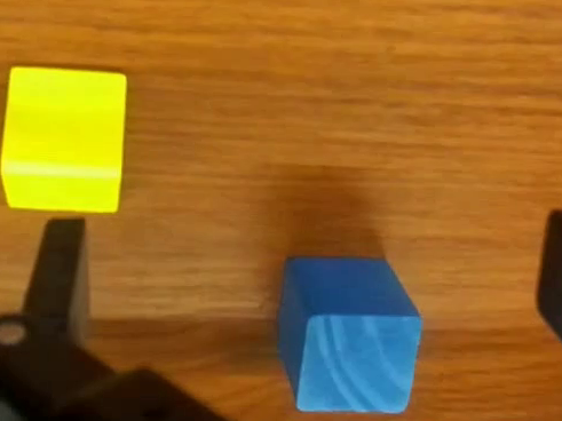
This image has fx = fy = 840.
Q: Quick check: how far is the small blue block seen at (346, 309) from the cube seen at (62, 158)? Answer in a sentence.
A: The distance of the small blue block seen at (346, 309) from the cube seen at (62, 158) is about 8.1 cm.
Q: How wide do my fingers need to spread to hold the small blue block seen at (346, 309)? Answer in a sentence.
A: Side to side, the width of the small blue block seen at (346, 309) is about 3.8 cm.
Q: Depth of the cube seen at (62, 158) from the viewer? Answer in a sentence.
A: The distance between the lens and the cube seen at (62, 158) is 20.2 cm.
